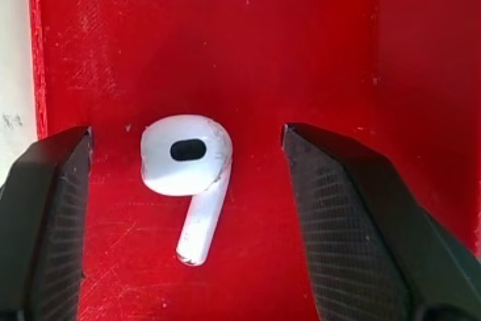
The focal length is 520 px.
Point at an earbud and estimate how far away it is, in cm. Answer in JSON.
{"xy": [187, 149], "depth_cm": 11.2}
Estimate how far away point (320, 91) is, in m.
0.120
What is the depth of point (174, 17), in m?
0.116
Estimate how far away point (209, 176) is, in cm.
11.1
